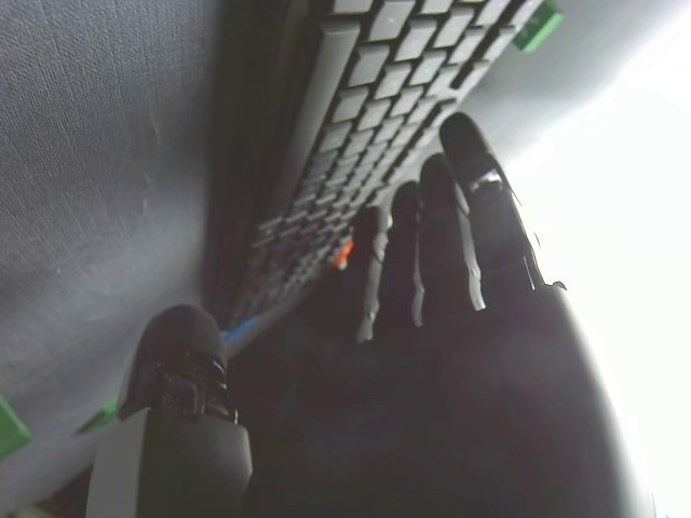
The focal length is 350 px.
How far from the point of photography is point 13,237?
111 millimetres

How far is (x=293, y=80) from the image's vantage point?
0.118 meters

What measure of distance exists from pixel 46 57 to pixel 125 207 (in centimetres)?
7.1

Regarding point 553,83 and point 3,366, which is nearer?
point 3,366

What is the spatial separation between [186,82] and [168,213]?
7.2 cm

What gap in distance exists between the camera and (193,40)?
9.8 cm

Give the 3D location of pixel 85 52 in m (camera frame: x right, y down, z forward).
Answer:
(-0.066, -0.052, 0.081)

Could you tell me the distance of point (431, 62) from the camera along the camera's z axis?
0.500 feet

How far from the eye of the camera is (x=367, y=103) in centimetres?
15.3

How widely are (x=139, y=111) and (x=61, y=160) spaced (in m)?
0.026

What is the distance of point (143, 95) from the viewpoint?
0.102m

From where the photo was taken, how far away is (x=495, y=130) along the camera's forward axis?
1.293 ft

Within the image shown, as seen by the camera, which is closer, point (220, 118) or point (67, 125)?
point (67, 125)

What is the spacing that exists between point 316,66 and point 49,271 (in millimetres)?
129

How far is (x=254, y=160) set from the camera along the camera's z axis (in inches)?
5.92

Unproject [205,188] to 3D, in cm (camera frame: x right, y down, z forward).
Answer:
(-7.7, -4.1, 16.8)

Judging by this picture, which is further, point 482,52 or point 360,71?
point 482,52

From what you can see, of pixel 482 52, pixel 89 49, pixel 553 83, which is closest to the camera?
pixel 89 49

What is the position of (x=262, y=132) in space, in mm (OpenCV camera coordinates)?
(-41, -55, 137)

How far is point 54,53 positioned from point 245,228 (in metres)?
0.130

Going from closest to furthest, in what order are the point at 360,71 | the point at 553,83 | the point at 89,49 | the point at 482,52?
the point at 89,49 < the point at 360,71 < the point at 482,52 < the point at 553,83

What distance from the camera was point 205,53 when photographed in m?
0.105

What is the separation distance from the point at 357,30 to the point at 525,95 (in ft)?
1.023
